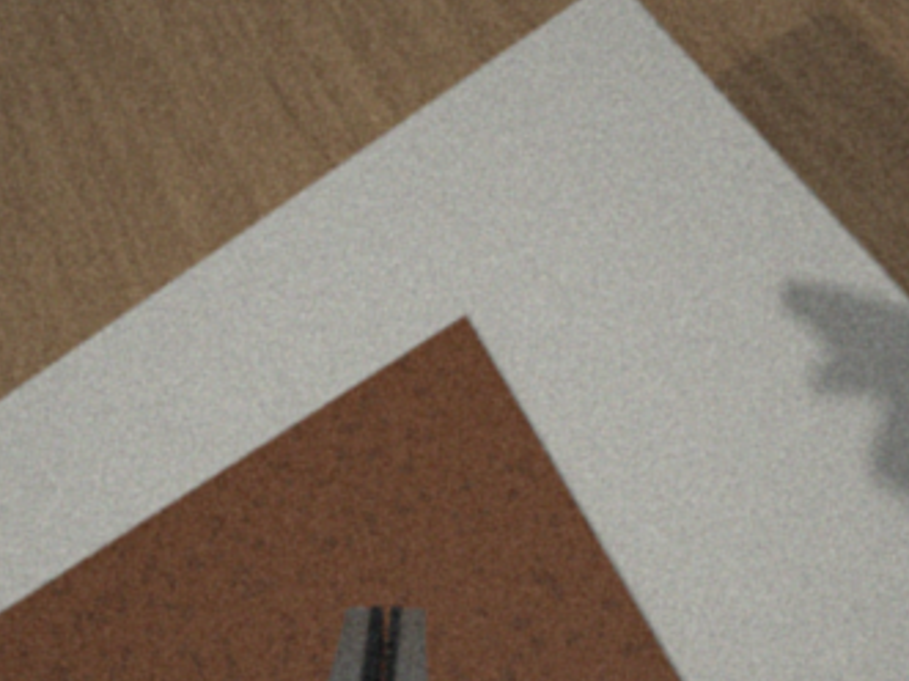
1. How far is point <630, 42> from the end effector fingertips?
From the end effector fingertips to point <630, 42> it is 14.5 inches.
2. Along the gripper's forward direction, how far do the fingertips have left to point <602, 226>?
Ignoring sideways offset, point <602, 226> is ahead of the fingertips along the approach axis by 11.3 inches.
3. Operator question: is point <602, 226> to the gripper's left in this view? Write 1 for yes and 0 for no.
0
